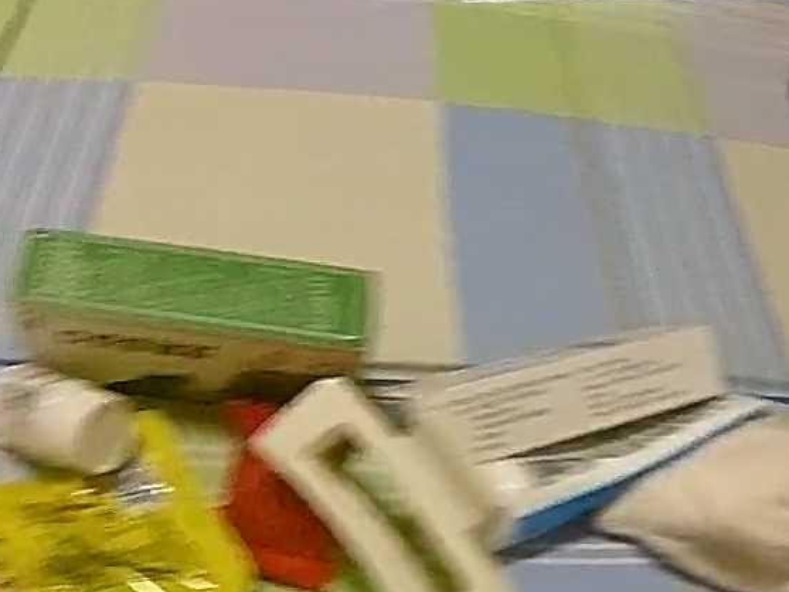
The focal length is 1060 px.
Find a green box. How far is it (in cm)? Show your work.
Pixel: (109, 310)
Edges: (12, 300), (364, 346)
Apparent size = √((364 - 12)² + (346 - 300)²) = 355 px
Physical size ≈ 11.2 cm
Depth = focal length · physical size / apparent size = 1060 · 11.2 / 355 = 33.4 cm
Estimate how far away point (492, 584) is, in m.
0.30
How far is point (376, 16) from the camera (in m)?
0.54
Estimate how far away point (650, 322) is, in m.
0.43
